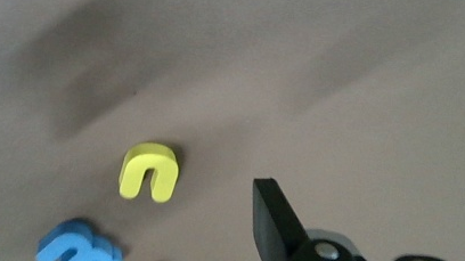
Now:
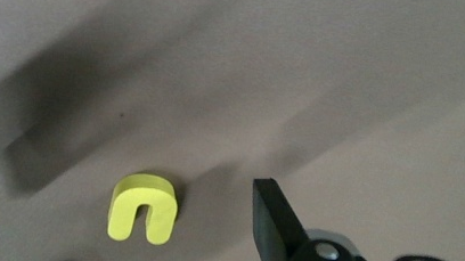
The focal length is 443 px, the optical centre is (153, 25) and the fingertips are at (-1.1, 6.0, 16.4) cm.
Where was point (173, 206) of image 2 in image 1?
[175, 170]
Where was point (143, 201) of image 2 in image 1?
[150, 165]
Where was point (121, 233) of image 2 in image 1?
[130, 192]
